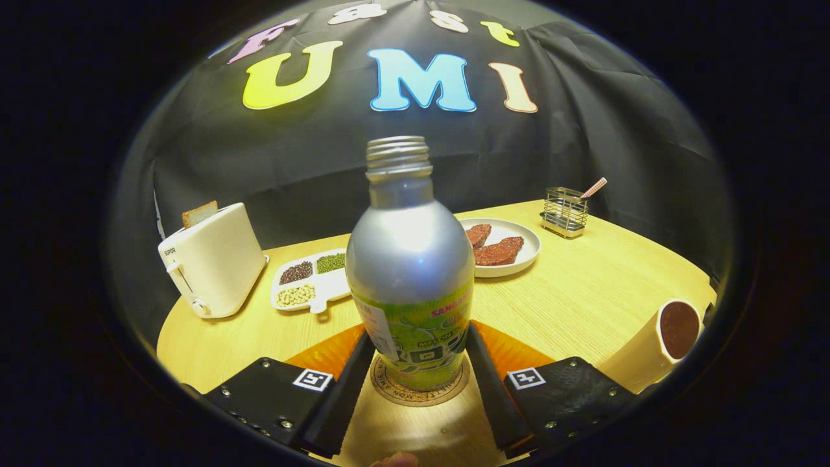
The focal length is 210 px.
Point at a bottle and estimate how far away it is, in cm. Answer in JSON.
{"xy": [410, 261], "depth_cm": 7.7}
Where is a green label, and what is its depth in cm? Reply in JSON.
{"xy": [416, 329], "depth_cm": 8.6}
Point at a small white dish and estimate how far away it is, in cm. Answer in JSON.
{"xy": [506, 229], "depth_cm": 41.8}
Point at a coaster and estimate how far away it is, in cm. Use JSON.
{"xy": [407, 397], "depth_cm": 12.0}
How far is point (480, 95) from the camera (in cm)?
53.4
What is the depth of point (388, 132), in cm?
50.1
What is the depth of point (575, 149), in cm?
70.9
